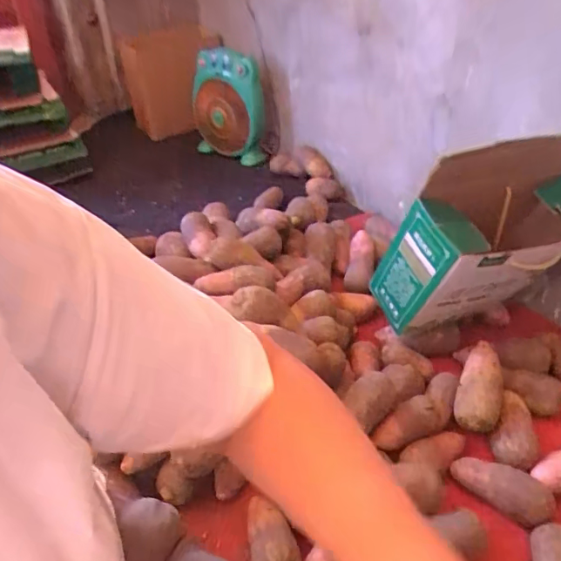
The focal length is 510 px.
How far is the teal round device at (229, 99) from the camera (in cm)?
147.1
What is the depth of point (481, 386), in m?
0.88
